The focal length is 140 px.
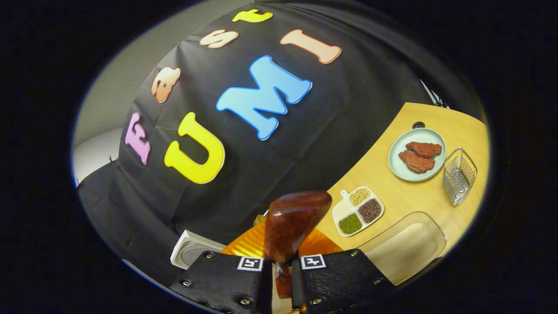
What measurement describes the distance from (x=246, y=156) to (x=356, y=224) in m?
0.507

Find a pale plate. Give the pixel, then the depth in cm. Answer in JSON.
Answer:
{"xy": [398, 168], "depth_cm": 31.8}

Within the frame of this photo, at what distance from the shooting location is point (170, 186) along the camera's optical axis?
1.956 feet

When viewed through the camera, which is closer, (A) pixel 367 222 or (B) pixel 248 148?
(A) pixel 367 222

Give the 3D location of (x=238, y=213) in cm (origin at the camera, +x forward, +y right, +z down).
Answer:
(66.5, -21.8, 31.9)

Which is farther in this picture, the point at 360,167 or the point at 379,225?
the point at 360,167

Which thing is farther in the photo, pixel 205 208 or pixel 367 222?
pixel 205 208

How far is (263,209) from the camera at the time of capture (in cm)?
66.7

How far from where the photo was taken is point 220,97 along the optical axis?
1.700 ft

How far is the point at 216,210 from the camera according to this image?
648 mm

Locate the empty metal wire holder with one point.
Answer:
(460, 174)

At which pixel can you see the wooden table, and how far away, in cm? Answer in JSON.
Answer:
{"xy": [392, 196], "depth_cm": 28.8}

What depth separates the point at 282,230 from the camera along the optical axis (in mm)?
61

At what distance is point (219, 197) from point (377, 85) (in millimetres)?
1006

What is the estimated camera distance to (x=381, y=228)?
25.2 centimetres

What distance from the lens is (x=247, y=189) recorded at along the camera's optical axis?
0.630 meters

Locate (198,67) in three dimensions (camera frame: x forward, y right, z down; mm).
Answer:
(465, -412, -526)

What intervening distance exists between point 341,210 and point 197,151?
2.135ft

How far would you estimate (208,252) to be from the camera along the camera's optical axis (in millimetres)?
63

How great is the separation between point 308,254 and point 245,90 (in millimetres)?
622
